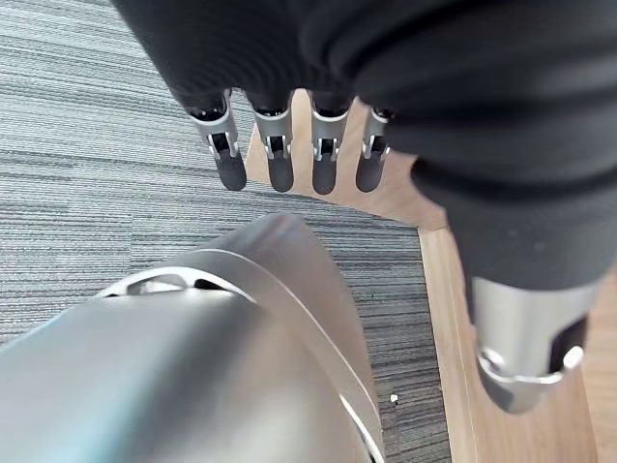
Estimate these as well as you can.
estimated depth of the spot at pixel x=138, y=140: 0.53 m
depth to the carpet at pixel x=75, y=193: 0.48 m
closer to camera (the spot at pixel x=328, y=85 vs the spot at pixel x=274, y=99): the spot at pixel x=328, y=85
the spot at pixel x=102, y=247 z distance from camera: 0.47 m
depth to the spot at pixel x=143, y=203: 0.51 m
